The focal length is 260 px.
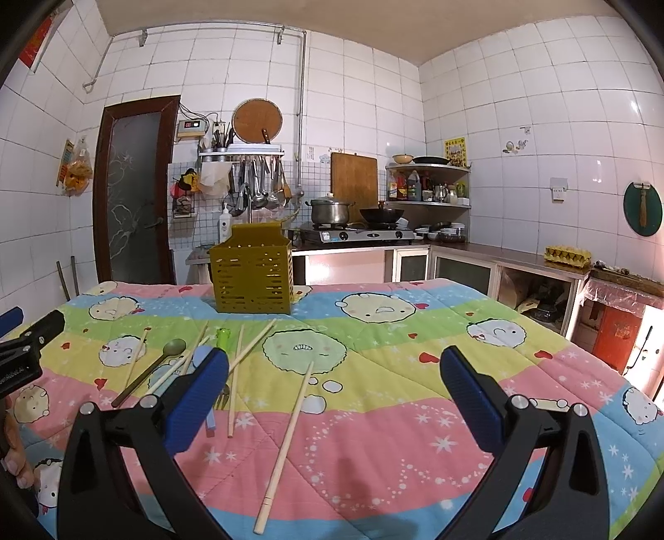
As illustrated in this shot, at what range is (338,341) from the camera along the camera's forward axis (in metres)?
0.36

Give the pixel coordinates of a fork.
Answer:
[224,393]

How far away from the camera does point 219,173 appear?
1.42 meters

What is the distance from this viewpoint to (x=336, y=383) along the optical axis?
0.27 meters

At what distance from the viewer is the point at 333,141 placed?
1.86 metres

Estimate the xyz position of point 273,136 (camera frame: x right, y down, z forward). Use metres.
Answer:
(-0.432, -0.993, 1.639)

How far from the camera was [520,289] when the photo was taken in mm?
1249

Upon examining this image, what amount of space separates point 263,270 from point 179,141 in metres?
1.59

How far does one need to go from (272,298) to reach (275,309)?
2.3cm

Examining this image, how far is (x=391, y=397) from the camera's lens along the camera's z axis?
0.777 ft

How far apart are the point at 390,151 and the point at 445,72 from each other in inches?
44.61

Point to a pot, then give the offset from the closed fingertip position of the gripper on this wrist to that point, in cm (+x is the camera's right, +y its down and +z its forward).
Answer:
[332, 212], offset (-0.7, -41.0, 141.9)

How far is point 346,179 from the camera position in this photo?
1957mm

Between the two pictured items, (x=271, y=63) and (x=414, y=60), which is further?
(x=414, y=60)

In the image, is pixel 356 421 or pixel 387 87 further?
pixel 387 87

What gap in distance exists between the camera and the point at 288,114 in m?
1.65

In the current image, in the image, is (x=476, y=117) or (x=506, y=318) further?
(x=476, y=117)

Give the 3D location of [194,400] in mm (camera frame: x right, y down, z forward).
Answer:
(-49, 45, 72)

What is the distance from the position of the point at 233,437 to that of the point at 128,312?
428 mm
